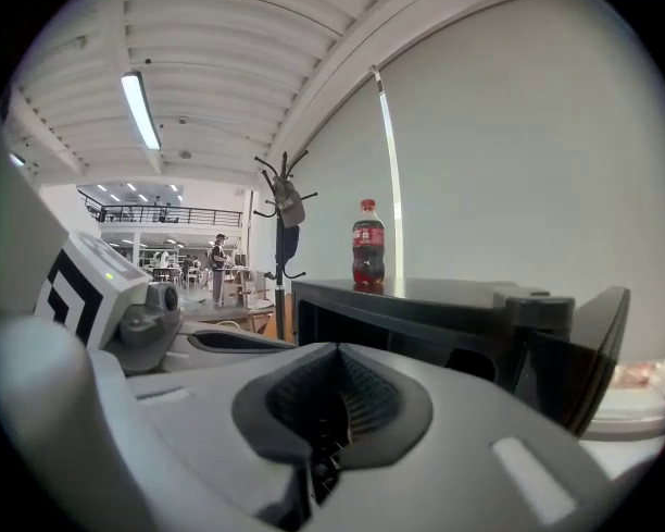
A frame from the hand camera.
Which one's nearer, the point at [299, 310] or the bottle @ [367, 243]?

The bottle @ [367, 243]

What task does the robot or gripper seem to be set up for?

It seems to be set up to pick up the bottle of dark drink from the black surface.

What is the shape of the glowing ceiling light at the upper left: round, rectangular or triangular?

Rectangular

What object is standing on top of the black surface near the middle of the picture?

Bottle

